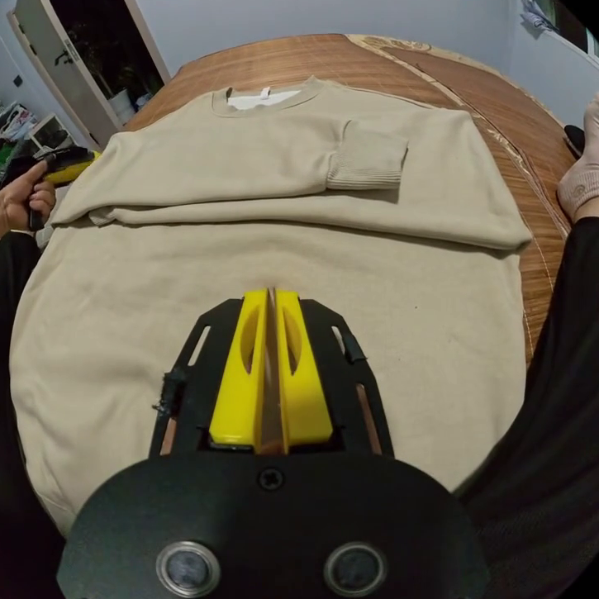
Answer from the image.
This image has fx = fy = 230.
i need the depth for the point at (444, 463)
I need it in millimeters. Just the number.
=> 123
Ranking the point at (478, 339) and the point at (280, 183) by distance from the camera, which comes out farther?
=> point at (280, 183)
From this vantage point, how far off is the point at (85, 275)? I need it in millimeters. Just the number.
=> 204
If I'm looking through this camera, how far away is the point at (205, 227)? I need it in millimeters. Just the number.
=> 204
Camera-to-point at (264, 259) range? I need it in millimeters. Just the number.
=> 187
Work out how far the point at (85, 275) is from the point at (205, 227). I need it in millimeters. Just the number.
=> 174
